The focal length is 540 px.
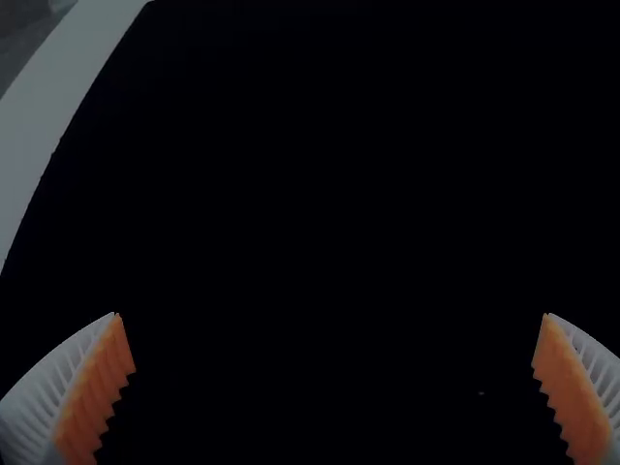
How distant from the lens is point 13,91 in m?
0.557

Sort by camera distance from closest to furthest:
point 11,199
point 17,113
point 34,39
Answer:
1. point 11,199
2. point 17,113
3. point 34,39

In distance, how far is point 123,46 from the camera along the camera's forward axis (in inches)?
20.52

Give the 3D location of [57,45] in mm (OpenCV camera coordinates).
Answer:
(-408, -287, 621)

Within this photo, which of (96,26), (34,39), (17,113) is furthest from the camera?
(34,39)

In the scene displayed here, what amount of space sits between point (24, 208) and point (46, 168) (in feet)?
0.133

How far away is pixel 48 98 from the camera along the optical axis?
506 millimetres

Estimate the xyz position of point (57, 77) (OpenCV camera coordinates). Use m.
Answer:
(-0.346, -0.204, 0.541)

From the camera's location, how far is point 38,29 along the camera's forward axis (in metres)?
2.781

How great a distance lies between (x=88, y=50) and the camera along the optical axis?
1.870ft

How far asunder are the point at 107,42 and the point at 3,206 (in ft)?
0.943

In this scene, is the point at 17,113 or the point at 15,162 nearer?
the point at 15,162

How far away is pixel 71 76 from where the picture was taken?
0.529 meters

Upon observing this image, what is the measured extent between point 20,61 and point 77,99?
2892mm

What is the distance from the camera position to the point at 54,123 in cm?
46.2

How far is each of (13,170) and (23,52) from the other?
303.6cm

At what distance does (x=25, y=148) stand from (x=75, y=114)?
7.2cm

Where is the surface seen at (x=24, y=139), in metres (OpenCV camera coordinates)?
(-0.330, -0.109, 0.459)

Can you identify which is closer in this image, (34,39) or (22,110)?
(22,110)

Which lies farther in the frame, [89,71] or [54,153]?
[89,71]

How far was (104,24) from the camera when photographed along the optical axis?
24.51 inches

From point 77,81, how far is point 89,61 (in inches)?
1.88

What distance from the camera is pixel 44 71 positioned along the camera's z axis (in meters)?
0.568
